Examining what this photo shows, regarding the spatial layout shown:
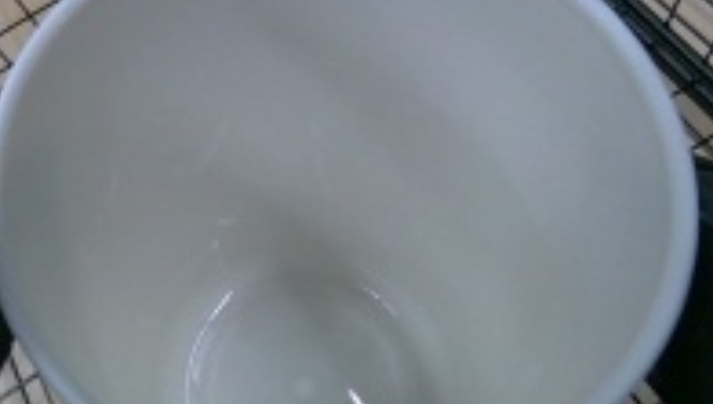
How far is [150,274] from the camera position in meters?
0.119

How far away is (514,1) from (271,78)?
0.033 m

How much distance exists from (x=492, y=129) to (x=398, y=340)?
5.7cm

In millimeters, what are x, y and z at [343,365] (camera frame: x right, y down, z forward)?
(-3, 29, 149)

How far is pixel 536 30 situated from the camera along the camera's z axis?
9.1 centimetres

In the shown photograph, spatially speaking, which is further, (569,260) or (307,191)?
(307,191)

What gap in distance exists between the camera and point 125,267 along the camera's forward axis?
11.0cm

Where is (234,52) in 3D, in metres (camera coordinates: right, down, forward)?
(-0.016, -0.019, 0.098)

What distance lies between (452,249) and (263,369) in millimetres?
44

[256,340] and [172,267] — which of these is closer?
[172,267]

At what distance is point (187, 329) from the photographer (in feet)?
0.461

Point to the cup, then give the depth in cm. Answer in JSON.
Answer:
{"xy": [336, 212], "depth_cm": 13.5}

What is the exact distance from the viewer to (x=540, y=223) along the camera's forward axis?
10.4 cm

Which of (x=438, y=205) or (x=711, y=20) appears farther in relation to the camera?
(x=711, y=20)

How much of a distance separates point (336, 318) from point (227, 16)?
0.242 feet

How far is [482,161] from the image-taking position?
0.108 metres

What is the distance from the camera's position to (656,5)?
0.701ft

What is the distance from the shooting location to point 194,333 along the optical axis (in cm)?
14.3
